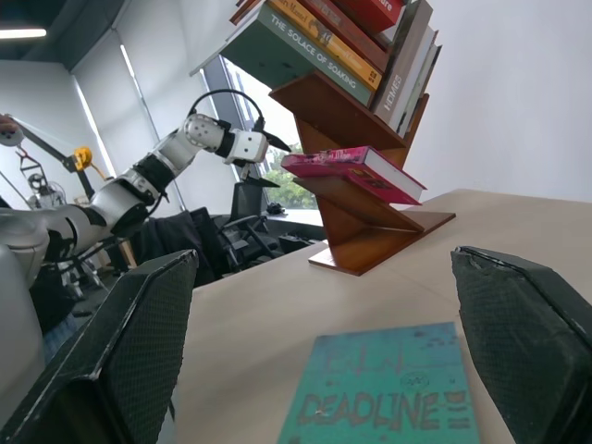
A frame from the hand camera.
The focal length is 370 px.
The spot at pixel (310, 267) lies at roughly 0.730 metres from the camera.
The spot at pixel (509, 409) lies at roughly 0.074 metres from the camera.
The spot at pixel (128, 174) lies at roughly 0.569 metres from the camera.
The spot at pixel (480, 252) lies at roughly 0.088 metres from the camera.
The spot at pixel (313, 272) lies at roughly 0.705 metres from the camera.
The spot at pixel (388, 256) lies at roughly 0.658 metres from the camera.
